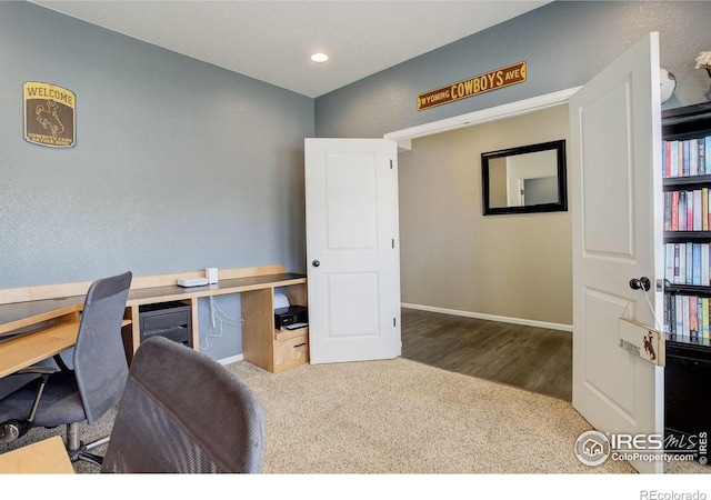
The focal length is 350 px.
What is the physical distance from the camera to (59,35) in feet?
7.78

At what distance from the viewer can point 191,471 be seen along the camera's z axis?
0.54 meters

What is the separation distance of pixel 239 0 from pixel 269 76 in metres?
1.10

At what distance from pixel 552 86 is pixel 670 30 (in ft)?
1.98

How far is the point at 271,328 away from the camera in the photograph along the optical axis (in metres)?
2.98

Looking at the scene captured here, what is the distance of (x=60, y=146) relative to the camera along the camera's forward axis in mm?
2367

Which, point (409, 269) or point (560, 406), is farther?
point (409, 269)

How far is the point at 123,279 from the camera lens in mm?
1753

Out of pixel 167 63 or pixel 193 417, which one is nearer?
pixel 193 417

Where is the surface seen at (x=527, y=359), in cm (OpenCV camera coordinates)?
(156, 99, 319)

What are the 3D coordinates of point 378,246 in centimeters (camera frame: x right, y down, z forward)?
(21, -4, 322)

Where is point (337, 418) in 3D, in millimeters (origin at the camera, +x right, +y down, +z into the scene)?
(-115, 1053, 2195)

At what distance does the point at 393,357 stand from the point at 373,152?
189cm

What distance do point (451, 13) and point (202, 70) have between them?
2105mm

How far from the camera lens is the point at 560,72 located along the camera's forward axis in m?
2.34

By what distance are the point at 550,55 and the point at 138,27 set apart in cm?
292

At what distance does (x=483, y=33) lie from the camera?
268 cm

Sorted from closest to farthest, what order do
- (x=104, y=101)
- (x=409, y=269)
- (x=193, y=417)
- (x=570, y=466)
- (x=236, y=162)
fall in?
(x=193, y=417), (x=570, y=466), (x=104, y=101), (x=236, y=162), (x=409, y=269)

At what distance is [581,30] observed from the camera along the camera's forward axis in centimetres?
224

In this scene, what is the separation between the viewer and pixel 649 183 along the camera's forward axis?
5.09 ft

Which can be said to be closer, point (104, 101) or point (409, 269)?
point (104, 101)

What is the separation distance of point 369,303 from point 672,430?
212cm

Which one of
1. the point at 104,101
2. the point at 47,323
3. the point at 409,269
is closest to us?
the point at 47,323
